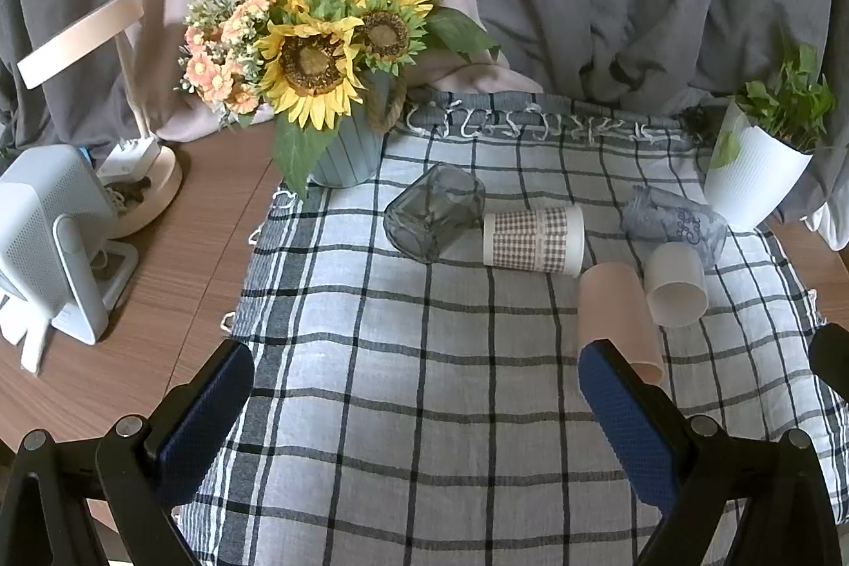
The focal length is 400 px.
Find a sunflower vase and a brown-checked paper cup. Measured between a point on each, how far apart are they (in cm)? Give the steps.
Sunflower vase: at (350, 152), depth: about 43.3 cm
Brown-checked paper cup: at (532, 238), depth: about 34.9 cm
Offset in the image plane: about 20.2 cm
Depth offset = 43.3 - 34.9 = 8.4 cm
Straight-line distance = sqrt(offset in the image plane^2 + depth offset^2) = sqrt(20.2^2 + 8.4^2) = 21.9 cm
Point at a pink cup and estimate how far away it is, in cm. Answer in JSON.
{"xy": [616, 315], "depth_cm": 27.9}
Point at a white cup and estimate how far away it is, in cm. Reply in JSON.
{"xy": [673, 286], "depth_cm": 30.4}
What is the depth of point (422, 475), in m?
0.26
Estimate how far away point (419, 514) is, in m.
0.24
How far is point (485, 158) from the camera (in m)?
0.51
